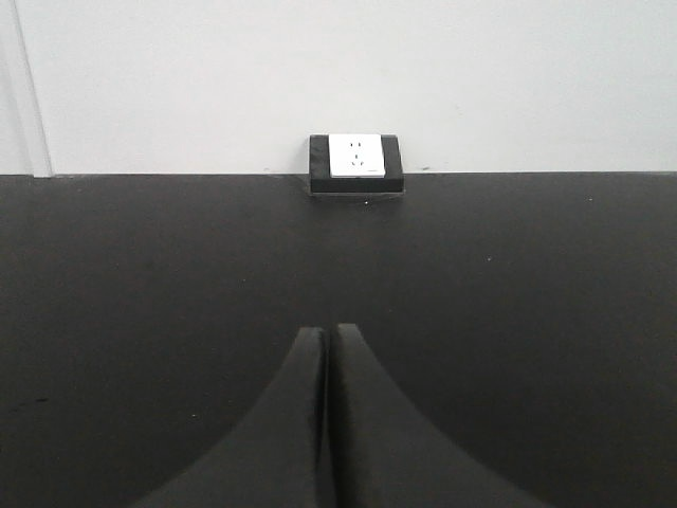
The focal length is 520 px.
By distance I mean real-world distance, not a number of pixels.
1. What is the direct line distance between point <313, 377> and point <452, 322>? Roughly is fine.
441 millimetres.
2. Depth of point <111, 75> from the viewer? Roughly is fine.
799 millimetres.
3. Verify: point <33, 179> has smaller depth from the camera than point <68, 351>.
No.
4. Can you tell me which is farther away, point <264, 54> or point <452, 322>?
Point <264, 54>.
